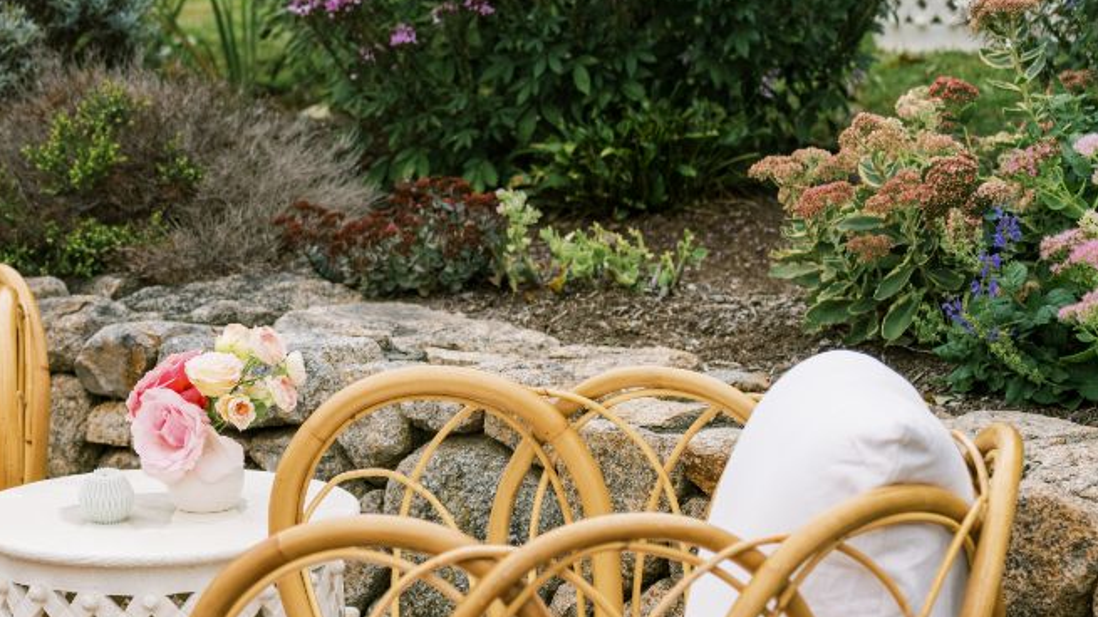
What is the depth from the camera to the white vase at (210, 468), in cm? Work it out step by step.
Edge pixels: (211, 429), (211, 514)
Actual span across the view ~ 11.7 cm
Apparent span = 514 - 429 = 85 px
Focal length ~ 2970 px
Distance = focal length * actual span / apparent span = 2970 * 11.7 / 85 = 408.8 cm
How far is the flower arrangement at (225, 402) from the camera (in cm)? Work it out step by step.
Edge pixels: (230, 324), (230, 509)
Actual span across the view ~ 25.1 cm
Apparent span = 509 - 324 = 185 px
Distance = focal length * actual span / apparent span = 2970 * 25.1 / 185 = 403.0 cm
